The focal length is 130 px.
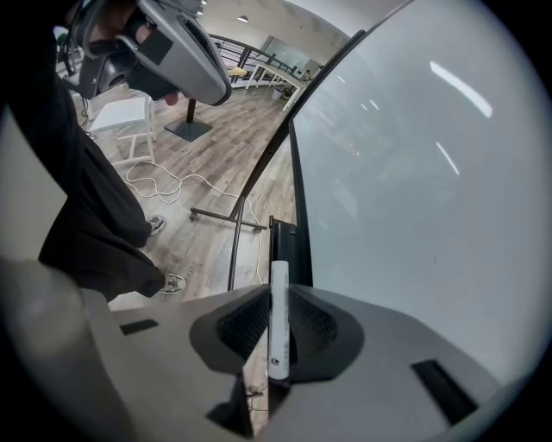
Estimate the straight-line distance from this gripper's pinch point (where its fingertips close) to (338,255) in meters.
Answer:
0.067

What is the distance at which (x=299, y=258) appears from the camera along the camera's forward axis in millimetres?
148

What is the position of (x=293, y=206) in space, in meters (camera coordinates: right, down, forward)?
(0.171, -0.164, 1.484)

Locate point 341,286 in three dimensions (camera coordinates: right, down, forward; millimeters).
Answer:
(55, 58, 102)

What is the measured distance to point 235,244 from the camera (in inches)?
22.42

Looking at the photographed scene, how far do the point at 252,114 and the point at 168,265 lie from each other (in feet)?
8.042

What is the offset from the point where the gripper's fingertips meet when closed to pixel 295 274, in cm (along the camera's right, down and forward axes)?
(2.6, 0.8, 3.6)

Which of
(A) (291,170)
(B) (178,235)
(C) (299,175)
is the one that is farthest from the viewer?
(A) (291,170)

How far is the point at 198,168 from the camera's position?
101.6 cm

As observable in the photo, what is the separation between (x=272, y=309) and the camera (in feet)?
0.353

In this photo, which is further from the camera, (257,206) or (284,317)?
(257,206)

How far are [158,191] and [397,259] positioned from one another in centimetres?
124.1

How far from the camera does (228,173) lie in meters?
1.169

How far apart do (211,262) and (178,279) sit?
24.7cm

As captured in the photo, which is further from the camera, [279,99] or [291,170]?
[279,99]

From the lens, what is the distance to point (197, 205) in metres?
0.911

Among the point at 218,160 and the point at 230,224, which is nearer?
the point at 230,224

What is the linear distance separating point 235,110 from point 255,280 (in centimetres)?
240.3

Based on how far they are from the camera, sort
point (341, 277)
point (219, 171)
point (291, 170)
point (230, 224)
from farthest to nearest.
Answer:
point (291, 170) > point (219, 171) > point (230, 224) > point (341, 277)

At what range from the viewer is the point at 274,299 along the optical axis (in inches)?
4.39

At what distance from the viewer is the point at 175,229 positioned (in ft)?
2.505

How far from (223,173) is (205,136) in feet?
1.855

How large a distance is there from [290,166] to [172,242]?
165.0 centimetres

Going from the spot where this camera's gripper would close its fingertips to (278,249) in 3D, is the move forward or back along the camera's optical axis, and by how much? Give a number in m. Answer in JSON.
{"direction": "forward", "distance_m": 0.027}

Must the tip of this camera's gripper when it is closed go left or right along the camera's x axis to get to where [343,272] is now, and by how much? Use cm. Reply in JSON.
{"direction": "right", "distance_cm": 6.4}

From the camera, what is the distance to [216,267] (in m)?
0.830

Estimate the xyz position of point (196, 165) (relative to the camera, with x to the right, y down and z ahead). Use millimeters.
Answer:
(-746, -504, 1013)
